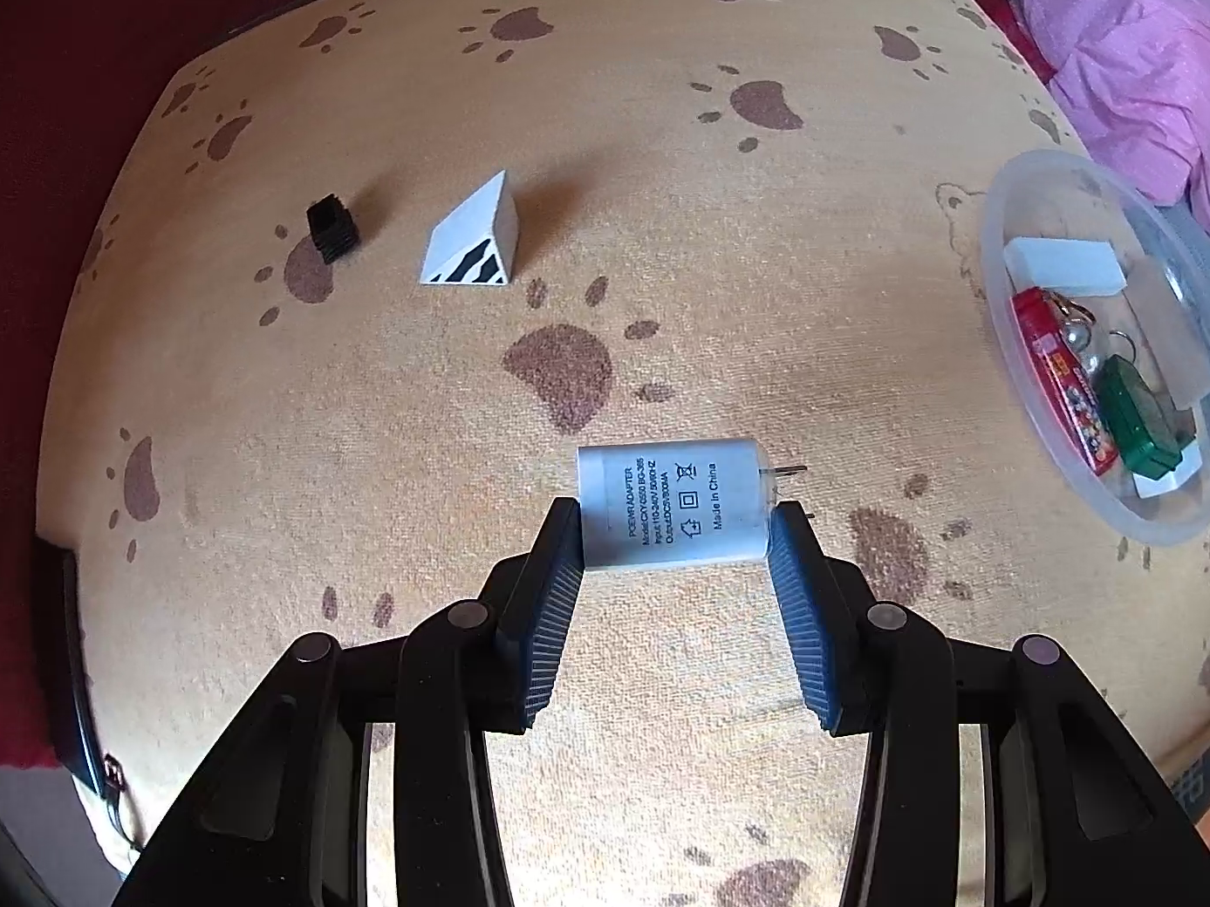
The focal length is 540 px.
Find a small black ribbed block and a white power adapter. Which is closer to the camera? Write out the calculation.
Small black ribbed block: at (331, 224), depth ≈ 19.9 cm
White power adapter: at (694, 500), depth ≈ 11.8 cm
Compare the depths: 11.8 < 19.9
Closer to the camera: white power adapter
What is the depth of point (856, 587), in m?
0.086
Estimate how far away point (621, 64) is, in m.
0.271
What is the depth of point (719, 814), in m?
0.151
